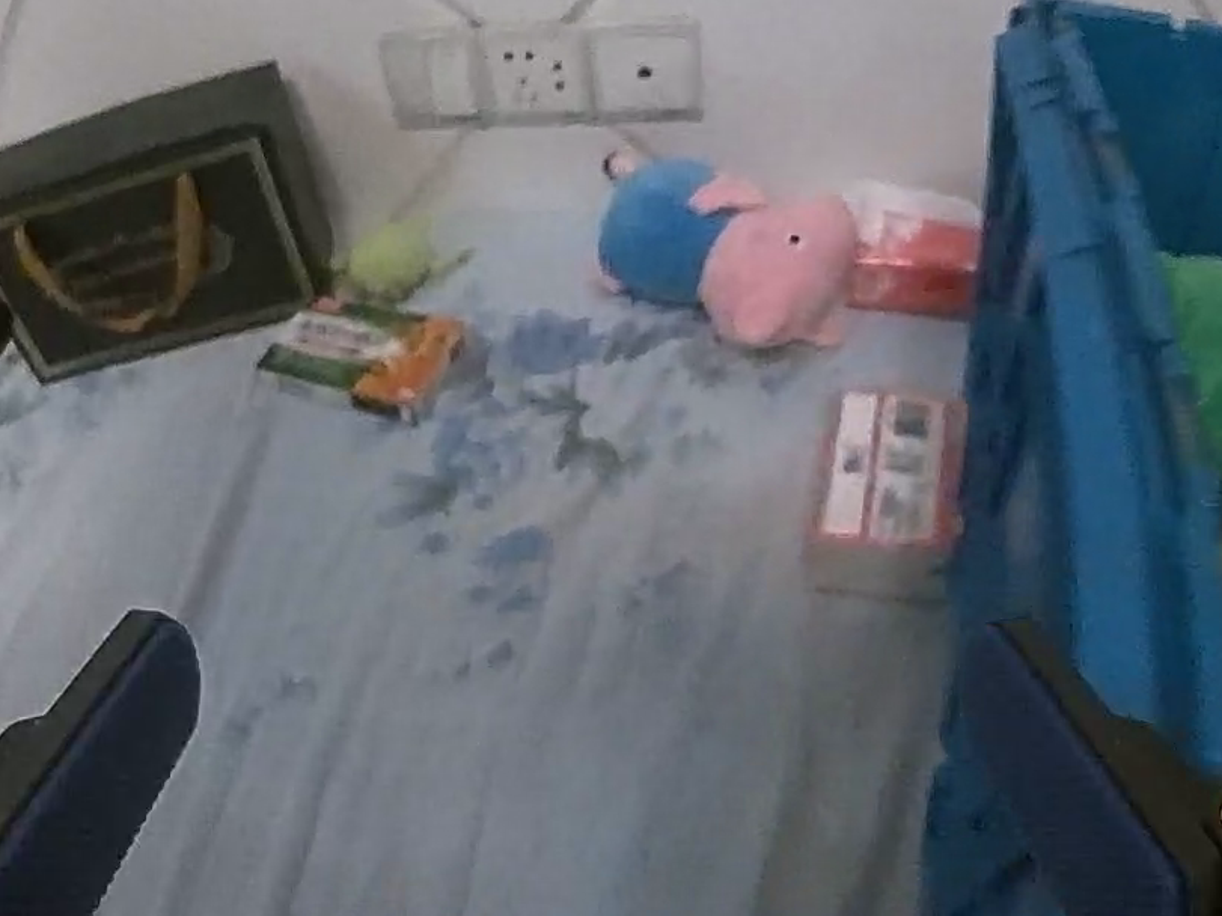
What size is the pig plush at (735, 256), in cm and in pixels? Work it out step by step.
Real span ≈ 18.0 cm
Edges: (601, 223), (845, 284)
Span in the image = √((845 − 601)² + (284 − 223)²) = 252 px
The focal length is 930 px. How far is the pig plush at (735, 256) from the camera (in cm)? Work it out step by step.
Depth = focal length × real span / span in the image = 930 × 18.0 / 252 = 66.4 cm
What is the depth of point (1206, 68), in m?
0.371
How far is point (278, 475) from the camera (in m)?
0.616
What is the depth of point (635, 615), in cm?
51.1
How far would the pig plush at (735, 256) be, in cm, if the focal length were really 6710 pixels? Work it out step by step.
Depth = focal length × real span / span in the image = 6710 × 18.0 / 252 = 479.3 cm
